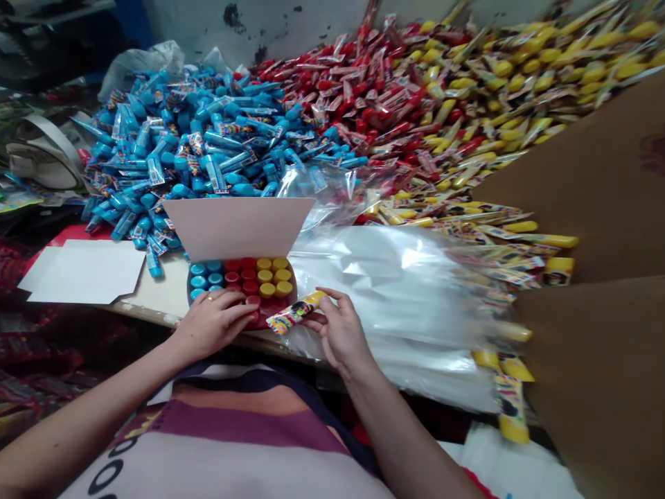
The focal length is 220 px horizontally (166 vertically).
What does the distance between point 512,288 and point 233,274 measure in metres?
0.500

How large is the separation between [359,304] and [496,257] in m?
0.287

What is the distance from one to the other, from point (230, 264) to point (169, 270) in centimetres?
18.5

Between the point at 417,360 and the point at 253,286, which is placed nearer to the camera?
the point at 253,286

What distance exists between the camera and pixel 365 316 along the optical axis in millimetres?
452

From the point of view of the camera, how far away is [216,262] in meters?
0.338

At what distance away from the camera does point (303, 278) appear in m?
0.471

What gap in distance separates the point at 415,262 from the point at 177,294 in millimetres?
489

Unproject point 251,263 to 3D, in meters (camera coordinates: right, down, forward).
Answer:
(-0.136, 0.033, 0.369)

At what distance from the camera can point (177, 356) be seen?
0.671 feet

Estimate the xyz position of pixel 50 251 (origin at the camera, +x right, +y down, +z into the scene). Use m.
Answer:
(-0.593, 0.005, 0.274)

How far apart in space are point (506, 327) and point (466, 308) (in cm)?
5.3

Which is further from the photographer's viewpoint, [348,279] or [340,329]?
[348,279]

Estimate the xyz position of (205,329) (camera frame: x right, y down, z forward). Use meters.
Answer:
(-0.147, 0.134, 0.233)

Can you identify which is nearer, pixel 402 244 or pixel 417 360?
pixel 417 360

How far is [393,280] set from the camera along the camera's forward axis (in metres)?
0.499

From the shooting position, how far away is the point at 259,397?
275 mm

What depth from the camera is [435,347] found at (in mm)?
454

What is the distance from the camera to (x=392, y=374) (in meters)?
0.436

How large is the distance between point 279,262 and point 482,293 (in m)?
0.352

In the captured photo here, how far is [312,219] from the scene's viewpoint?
0.500 metres
